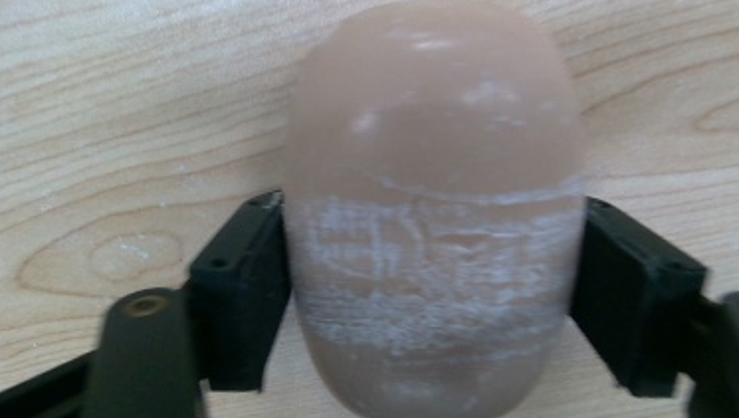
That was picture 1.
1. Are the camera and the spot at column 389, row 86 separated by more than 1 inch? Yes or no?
yes
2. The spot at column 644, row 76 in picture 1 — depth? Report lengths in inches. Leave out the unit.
3.5
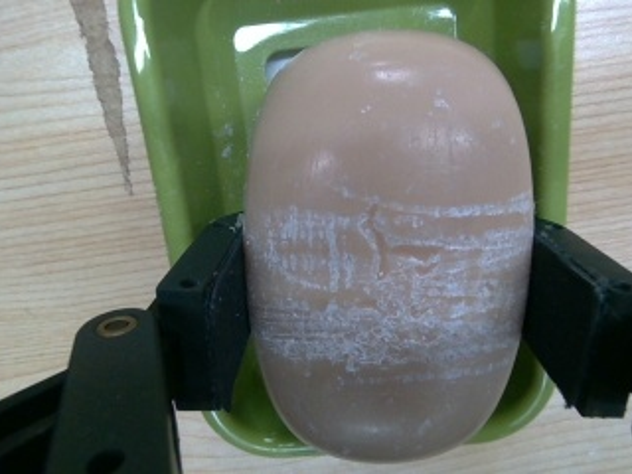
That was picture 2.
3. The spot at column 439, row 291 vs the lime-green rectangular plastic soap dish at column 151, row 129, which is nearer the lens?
spot at column 439, row 291
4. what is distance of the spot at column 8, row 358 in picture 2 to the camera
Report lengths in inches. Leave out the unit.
6.1
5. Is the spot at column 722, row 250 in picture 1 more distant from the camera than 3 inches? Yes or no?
yes
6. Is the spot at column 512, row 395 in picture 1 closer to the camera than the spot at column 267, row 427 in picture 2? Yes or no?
yes
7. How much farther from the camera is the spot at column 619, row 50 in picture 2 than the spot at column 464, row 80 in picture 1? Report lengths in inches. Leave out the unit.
2.1
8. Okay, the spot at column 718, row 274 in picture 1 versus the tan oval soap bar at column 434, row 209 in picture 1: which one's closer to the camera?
tan oval soap bar at column 434, row 209 in picture 1
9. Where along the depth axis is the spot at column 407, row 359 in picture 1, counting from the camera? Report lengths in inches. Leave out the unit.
2.9
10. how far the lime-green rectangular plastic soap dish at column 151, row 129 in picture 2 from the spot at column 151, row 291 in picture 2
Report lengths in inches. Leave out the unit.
2.7
